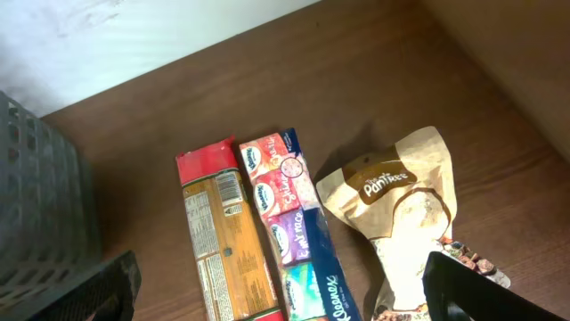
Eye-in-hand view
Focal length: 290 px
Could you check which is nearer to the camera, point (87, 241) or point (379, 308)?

point (379, 308)

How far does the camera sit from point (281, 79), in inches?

18.8 inches

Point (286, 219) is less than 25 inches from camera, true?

yes

